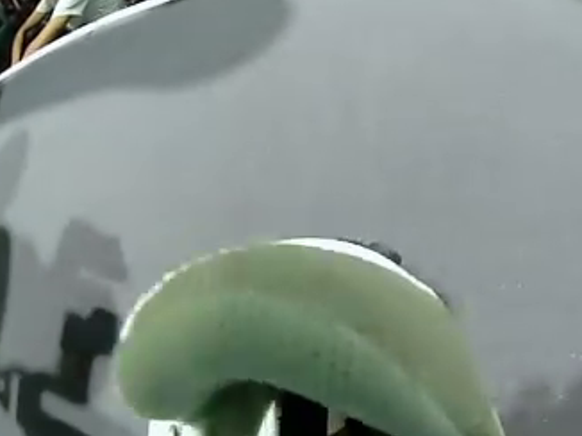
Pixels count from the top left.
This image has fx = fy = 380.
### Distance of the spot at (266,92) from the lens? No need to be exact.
22 cm

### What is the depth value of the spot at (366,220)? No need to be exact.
17 cm

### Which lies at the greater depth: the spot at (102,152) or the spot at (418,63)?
the spot at (102,152)

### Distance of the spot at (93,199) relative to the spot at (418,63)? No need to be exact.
21 cm

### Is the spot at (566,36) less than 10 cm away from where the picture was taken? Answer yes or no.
no

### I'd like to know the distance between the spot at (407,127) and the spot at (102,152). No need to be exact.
20 cm

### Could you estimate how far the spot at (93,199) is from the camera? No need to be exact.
22 cm

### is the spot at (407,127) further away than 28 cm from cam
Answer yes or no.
no

